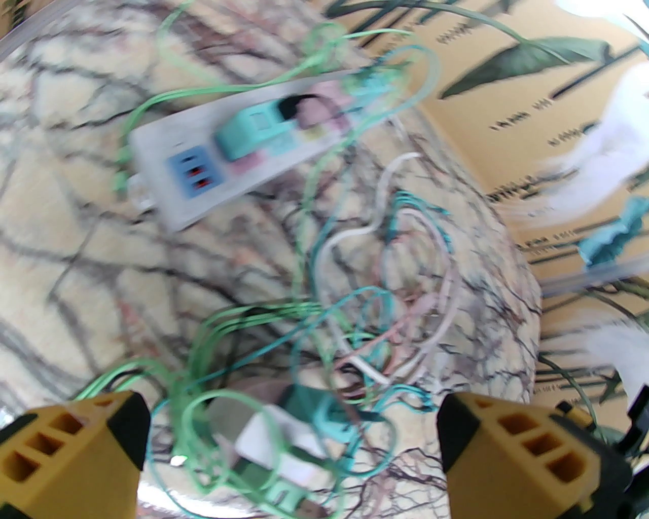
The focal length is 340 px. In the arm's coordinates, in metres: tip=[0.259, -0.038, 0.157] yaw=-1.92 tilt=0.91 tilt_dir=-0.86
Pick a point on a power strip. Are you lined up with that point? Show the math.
Power strip: pixel (185, 177)
Going straight down, the gripper lands at: (162, 368)
Gap right in the picture ≈ -0.001 m
Gap up in the picture ≈ 0.128 m
Picture right, in the arm's axes = (cos(yaw), sin(yaw)) = (cos(-1.92), sin(-1.92)) = (-0.342, -0.940)
Picture up, in the arm's axes = (-sin(yaw), cos(yaw)) = (0.940, -0.342)
Move = gap right * picture right + gap up * picture up = -0.001 * (-0.342, -0.940) + 0.128 * (0.940, -0.342) = (0.121, -0.043) m
New position = tip + move = (0.259, -0.038) + (0.121, -0.043) = (0.380, -0.081) m
Distance to move = sqrt(0.121^2 + (-0.043)^2) = 0.128 m
Lined up (within 0.02 m)? 0.128 >= 0.02, so no
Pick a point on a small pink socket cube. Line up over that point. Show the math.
Small pink socket cube: pixel (314, 112)
Going straight down, the gripper lands at: (162, 368)
Gap right in the picture ≈ 0.089 m
Gap up in the picture ≈ 0.202 m
Picture right, in the arm's axes = (cos(yaw), sin(yaw)) = (cos(-1.92), sin(-1.92)) = (-0.342, -0.940)
Picture up, in the arm's axes = (-sin(yaw), cos(yaw)) = (0.940, -0.342)
Move = gap right * picture right + gap up * picture up = 0.089 * (-0.342, -0.940) + 0.202 * (0.940, -0.342) = (0.159, -0.153) m
New position = tip + move = (0.259, -0.038) + (0.159, -0.153) = (0.418, -0.191) m
Distance to move = sqrt(0.159^2 + (-0.153)^2) = 0.221 m
Lined up before moving (within 0.02 m)? 0.221 >= 0.02, so no
